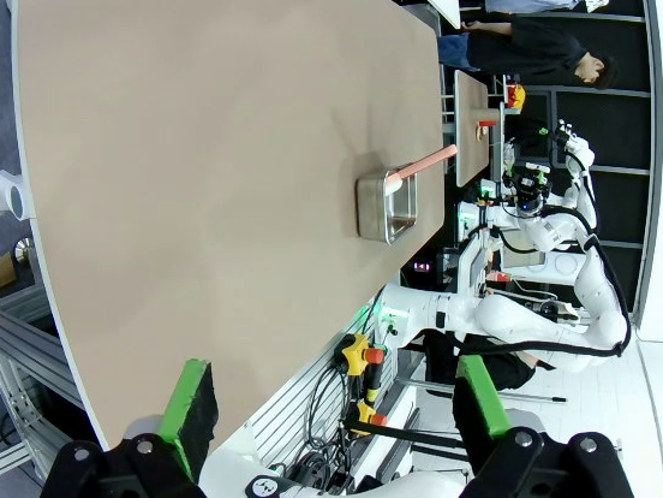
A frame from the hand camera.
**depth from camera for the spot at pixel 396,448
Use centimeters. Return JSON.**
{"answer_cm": 144.4}

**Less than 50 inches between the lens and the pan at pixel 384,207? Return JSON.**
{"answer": true}

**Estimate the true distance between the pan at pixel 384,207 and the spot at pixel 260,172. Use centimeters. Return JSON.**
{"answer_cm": 26.8}

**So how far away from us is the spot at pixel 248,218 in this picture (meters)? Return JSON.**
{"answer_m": 0.476}

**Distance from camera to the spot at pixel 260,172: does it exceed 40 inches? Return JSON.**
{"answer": false}

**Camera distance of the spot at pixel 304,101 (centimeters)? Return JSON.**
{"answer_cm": 56.2}

